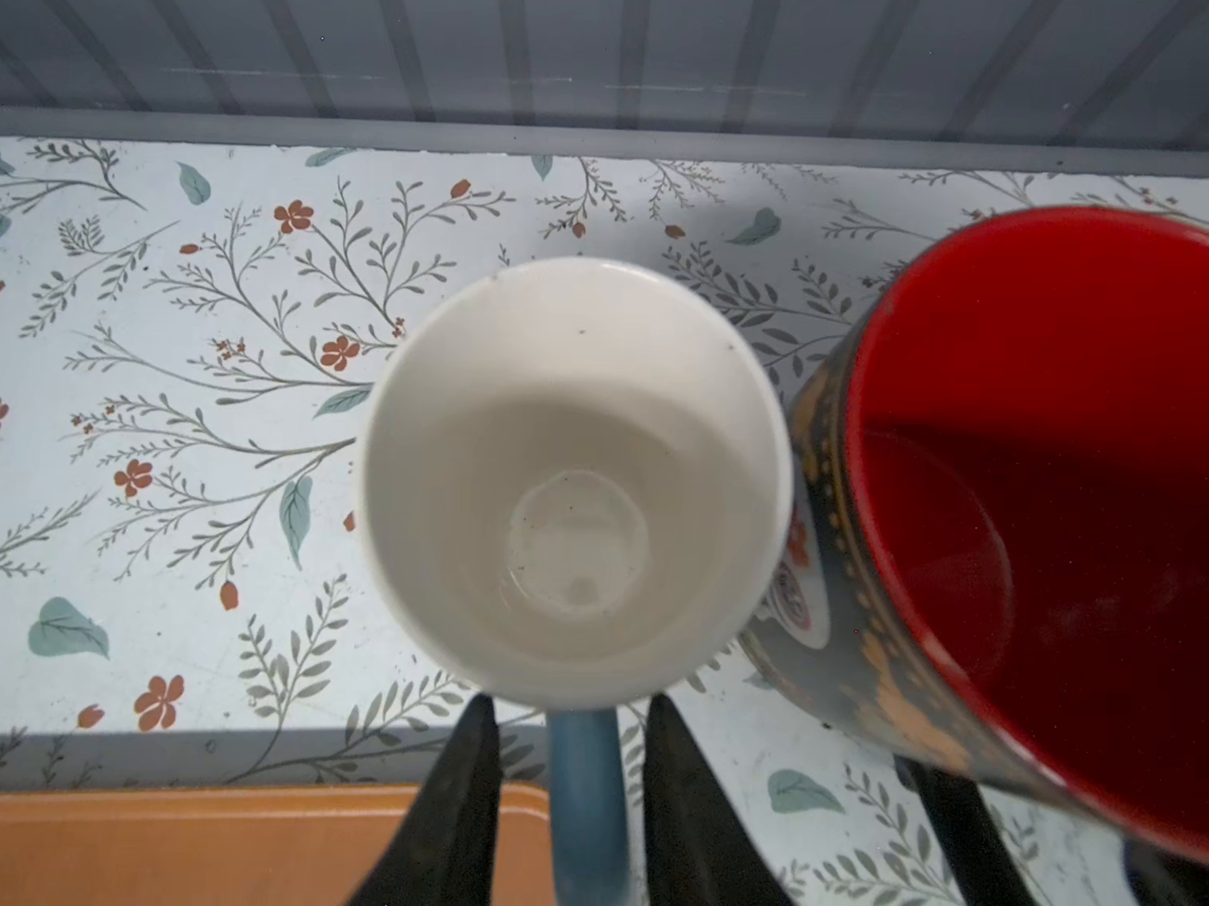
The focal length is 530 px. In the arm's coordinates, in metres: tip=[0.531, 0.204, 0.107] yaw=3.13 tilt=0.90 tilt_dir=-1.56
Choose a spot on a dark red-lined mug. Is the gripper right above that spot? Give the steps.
Dark red-lined mug: pixel (1072, 531)
Where the gripper would land: (565, 723)
Offset right in the picture ≈ 0.146 m
Offset up in the picture ≈ 0.042 m
Picture right, in the arm's axes = (cos(yaw), sin(yaw)) = (cos(3.13), sin(3.13)) = (-1.000, 0.012)
Picture up, in the arm's axes = (-sin(yaw), cos(yaw)) = (-0.012, -1.000)
Move = offset right × picture right + offset up × picture up = 0.146 × (-1.000, 0.012) + 0.042 × (-0.012, -1.000) = (-0.147, -0.040) m
New position = tip + move = (0.531, 0.204) + (-0.147, -0.040) = (0.384, 0.164) m
Distance to move = √((-0.147)² + (-0.040)²) = 0.152 m
Lined up (within 0.02 m)? 0.152 ≥ 0.02, so no
